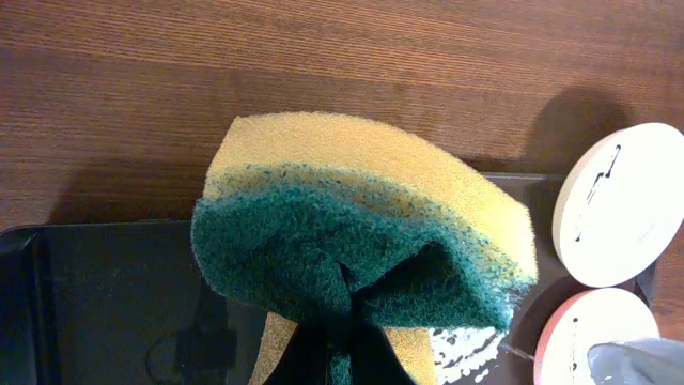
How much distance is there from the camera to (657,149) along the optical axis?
1.320 ft

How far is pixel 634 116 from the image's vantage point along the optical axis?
41.4 centimetres

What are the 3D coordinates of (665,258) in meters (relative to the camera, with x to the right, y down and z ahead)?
(0.432, 0.087, 0.461)

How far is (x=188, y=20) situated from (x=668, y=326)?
68.8cm

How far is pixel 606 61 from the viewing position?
15.39 inches

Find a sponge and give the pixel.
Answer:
(363,235)

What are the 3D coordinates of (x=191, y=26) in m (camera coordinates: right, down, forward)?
(-0.116, -0.128, 0.263)

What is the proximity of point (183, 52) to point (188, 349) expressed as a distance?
239 mm

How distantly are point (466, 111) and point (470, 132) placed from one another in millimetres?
21

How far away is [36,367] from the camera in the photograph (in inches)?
10.08

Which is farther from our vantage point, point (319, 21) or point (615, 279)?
point (615, 279)

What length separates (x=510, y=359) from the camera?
15.67 inches

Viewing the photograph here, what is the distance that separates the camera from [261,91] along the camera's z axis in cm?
28.4

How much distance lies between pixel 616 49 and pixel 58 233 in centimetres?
57.4

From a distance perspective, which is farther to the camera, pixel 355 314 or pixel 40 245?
pixel 40 245

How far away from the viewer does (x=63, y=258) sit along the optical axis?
0.832ft

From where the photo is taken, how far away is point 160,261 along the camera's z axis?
0.27 m

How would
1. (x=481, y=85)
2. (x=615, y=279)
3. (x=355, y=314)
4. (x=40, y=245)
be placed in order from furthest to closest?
1. (x=615, y=279)
2. (x=481, y=85)
3. (x=40, y=245)
4. (x=355, y=314)
